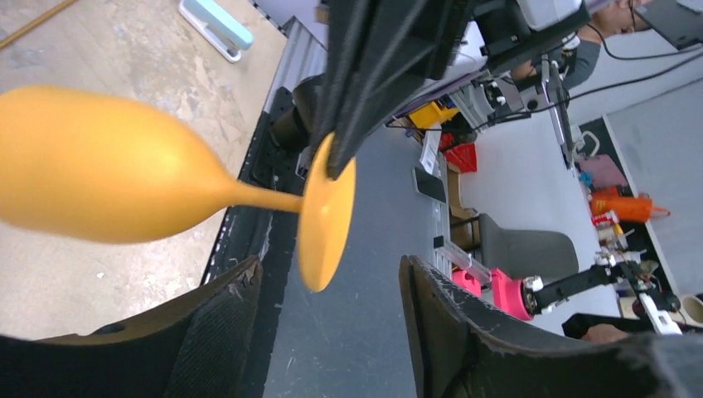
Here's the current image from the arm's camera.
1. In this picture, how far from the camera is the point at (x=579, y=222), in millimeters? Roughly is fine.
2380 mm
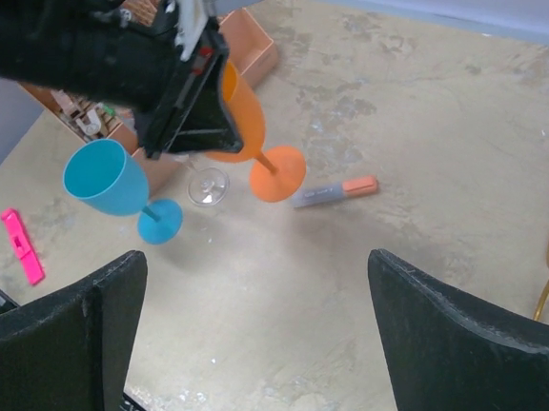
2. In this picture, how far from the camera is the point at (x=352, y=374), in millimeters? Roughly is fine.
477 mm
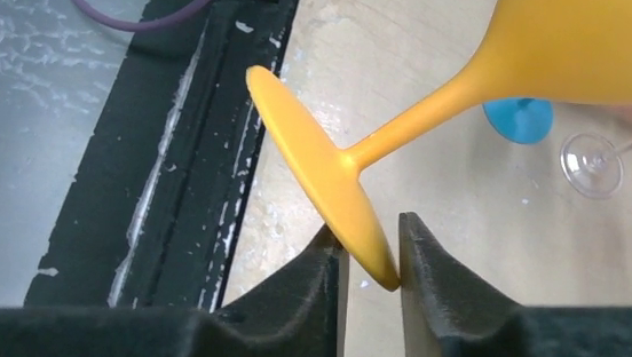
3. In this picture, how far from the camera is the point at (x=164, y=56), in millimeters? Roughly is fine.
397 mm
